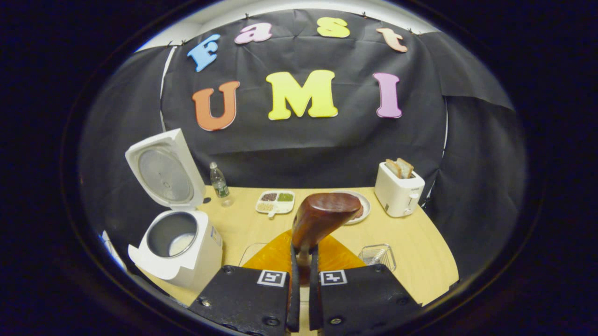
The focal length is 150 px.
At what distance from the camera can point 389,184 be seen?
18.93 inches

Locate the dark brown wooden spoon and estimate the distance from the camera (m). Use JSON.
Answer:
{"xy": [322, 219], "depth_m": 0.069}

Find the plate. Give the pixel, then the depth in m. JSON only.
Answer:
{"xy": [365, 205], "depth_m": 0.548}

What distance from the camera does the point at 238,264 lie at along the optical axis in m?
0.320

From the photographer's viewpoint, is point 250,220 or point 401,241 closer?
point 401,241

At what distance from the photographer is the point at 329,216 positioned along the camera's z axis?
0.219ft

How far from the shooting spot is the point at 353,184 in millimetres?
844

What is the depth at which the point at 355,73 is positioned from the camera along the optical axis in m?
0.589

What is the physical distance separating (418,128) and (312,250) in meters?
0.966

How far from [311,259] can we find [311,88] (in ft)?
2.570

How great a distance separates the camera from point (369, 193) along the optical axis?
63.5 centimetres

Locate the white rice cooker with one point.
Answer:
(180, 247)

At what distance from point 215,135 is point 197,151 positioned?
0.563 feet

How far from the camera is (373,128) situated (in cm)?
70.1

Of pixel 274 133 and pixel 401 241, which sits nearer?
pixel 401 241

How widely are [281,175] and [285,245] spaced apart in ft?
2.408

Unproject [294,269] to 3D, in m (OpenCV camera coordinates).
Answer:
(-0.004, 0.066, 0.071)

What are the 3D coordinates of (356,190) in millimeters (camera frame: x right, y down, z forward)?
(260, 103, 668)

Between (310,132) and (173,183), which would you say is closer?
(173,183)

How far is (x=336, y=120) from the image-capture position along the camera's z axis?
0.707 metres
